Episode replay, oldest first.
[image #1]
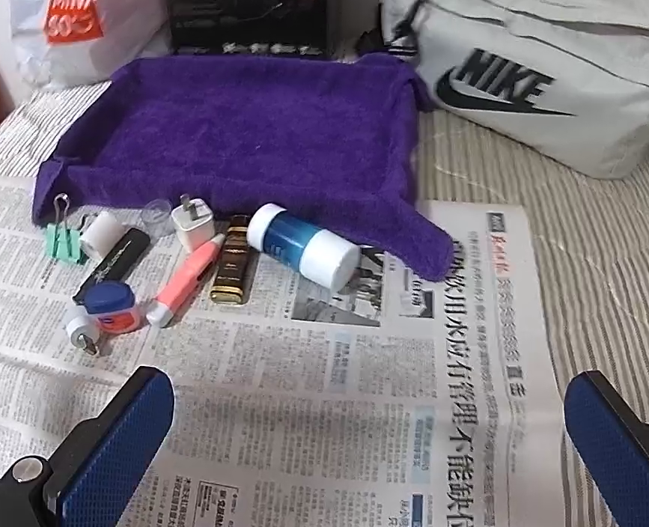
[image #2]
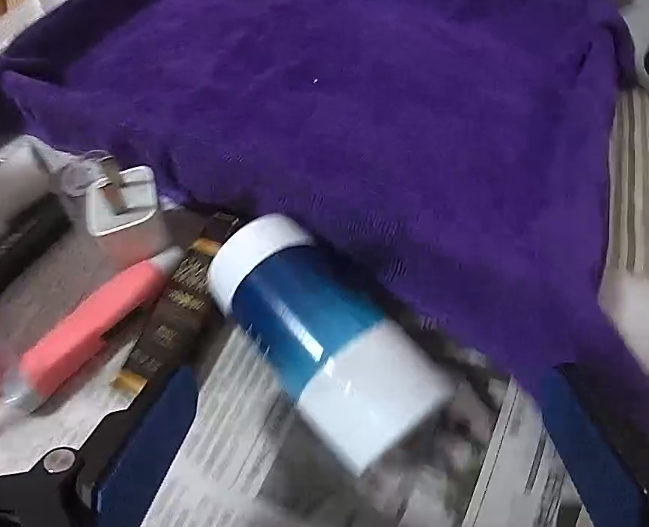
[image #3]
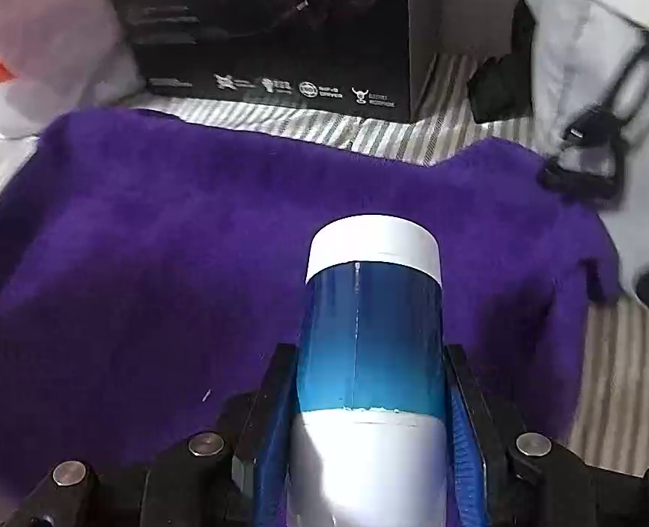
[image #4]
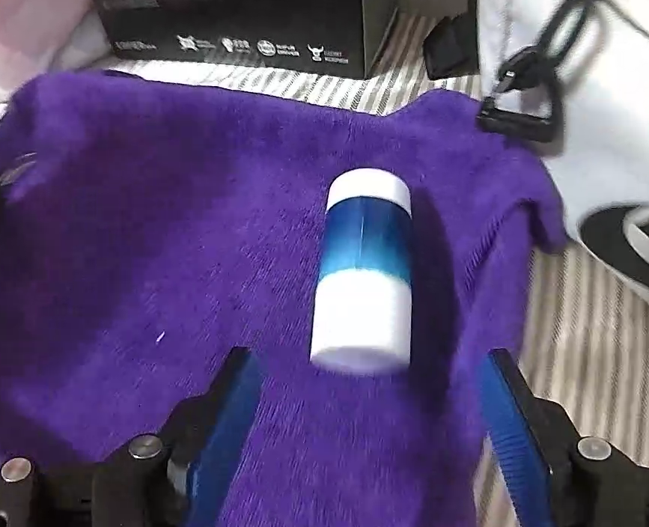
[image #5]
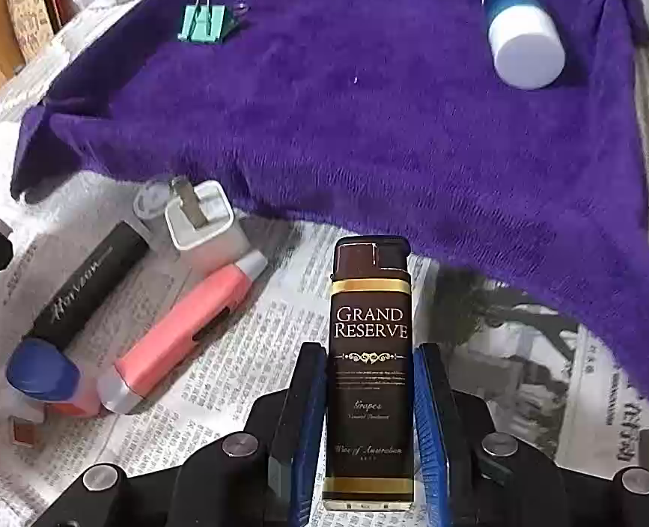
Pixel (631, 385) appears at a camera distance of 0.13 m.
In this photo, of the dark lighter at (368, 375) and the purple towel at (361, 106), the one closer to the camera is the dark lighter.
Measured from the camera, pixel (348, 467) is 0.10 m away.
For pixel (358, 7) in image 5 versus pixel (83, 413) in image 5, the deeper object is pixel (358, 7) in image 5.
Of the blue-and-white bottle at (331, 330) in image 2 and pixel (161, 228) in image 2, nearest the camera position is the blue-and-white bottle at (331, 330) in image 2.
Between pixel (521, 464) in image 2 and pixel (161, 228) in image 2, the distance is 0.14 m.
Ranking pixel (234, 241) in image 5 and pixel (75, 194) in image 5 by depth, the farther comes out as pixel (75, 194) in image 5.
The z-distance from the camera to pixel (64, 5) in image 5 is 0.63 m.
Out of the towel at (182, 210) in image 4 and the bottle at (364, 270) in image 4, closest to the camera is the bottle.
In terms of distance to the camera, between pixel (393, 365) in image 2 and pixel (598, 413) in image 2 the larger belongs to pixel (393, 365) in image 2.
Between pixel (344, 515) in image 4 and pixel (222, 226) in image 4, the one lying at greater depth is pixel (222, 226) in image 4.
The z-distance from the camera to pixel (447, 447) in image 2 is 0.13 m.
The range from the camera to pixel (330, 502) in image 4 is 0.15 m.
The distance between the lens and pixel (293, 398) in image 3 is 0.10 m.
